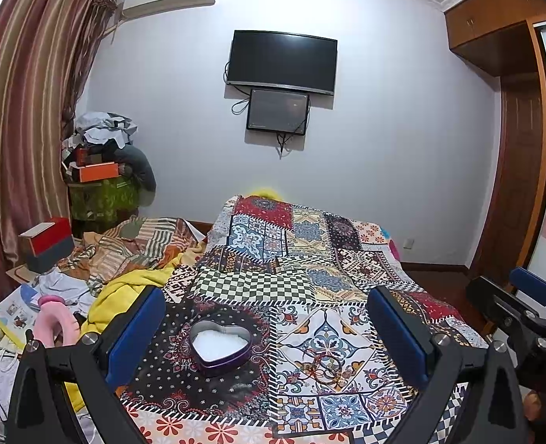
**Is the patchwork bedspread at <304, 264> out past 0.5 meters from the camera?**
Yes.

**What depth would a depth sensor at the camera report for the purple heart-shaped tin at <221, 349> (m)? Digits only.**
0.324

**Give me the direct distance from the yellow blanket at <120, 300> to the TV at <283, 62>. Report lengths in m. Digits only.**
1.610

